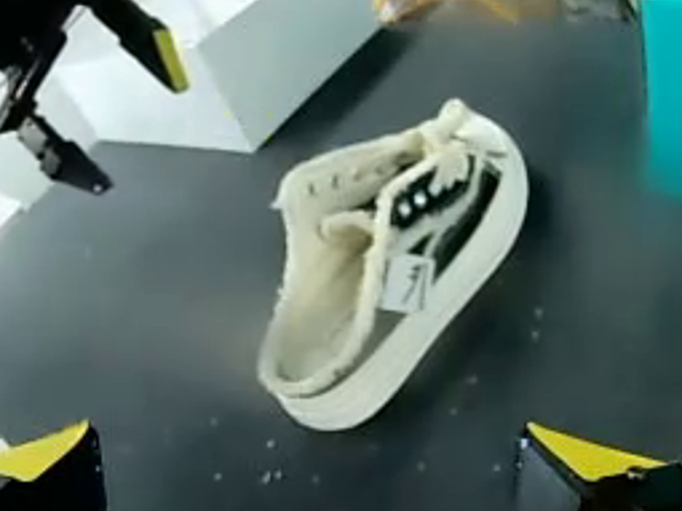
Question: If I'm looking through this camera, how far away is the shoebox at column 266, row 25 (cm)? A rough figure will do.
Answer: 59 centimetres

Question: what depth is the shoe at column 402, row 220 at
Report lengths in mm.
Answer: 325 millimetres

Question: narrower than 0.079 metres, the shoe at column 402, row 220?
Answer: nope

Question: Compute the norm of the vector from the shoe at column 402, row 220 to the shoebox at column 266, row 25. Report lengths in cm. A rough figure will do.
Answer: 36 centimetres

